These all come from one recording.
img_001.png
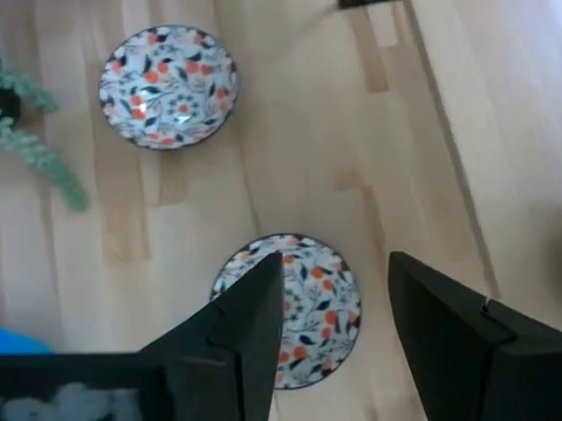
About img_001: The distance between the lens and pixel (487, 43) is 24.3 cm.
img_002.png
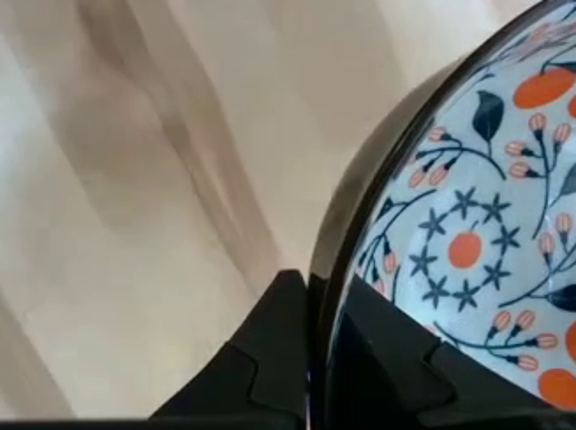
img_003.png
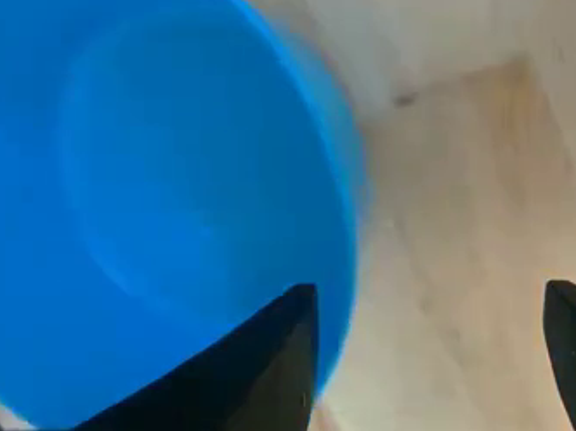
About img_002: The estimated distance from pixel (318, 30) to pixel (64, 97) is 9.8 cm.
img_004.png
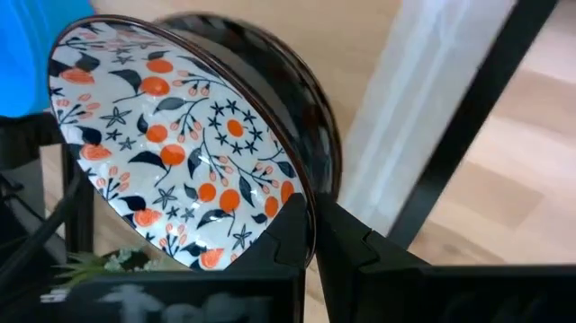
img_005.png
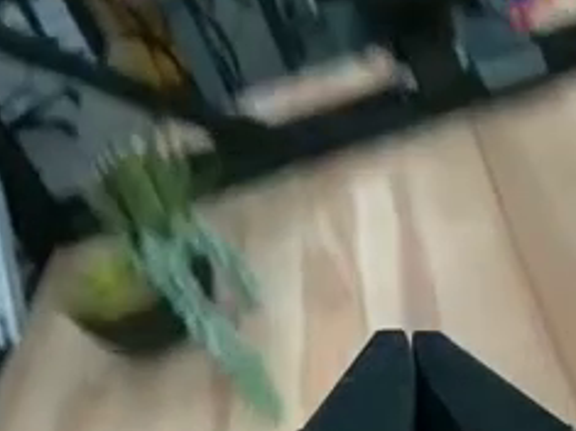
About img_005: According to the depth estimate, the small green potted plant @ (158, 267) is 49.1 cm from the camera.
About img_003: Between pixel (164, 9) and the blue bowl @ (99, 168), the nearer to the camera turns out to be pixel (164, 9).
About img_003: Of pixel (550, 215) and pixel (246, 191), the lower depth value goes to pixel (550, 215).
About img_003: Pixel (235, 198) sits 15.7 cm from the camera.
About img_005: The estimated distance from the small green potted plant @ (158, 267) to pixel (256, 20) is 244.9 cm.
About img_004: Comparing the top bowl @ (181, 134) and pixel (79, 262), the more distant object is pixel (79, 262).
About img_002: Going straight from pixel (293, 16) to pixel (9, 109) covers 10.9 cm.
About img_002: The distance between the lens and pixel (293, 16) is 21.7 cm.
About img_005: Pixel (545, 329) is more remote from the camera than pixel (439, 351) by 32.3 cm.
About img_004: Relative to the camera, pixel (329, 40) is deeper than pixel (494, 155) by 4.0 cm.
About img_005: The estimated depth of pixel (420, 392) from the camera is 8.5 cm.
